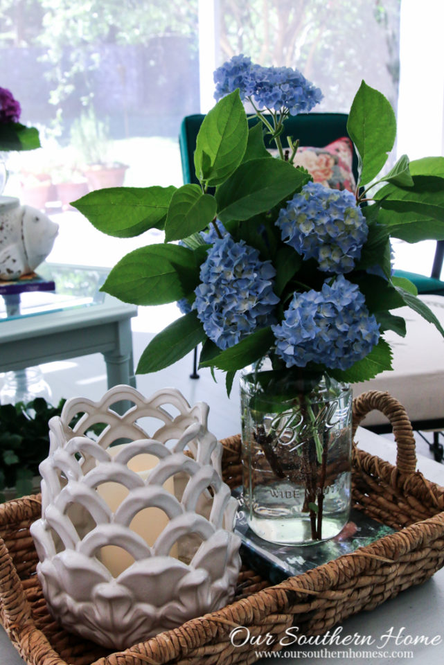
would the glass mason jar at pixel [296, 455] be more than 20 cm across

Nope.

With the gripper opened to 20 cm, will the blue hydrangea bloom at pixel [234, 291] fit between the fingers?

Yep.

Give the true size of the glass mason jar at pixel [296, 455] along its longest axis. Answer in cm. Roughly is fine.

18 cm.

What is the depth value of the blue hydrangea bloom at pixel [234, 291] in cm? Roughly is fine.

100 cm.

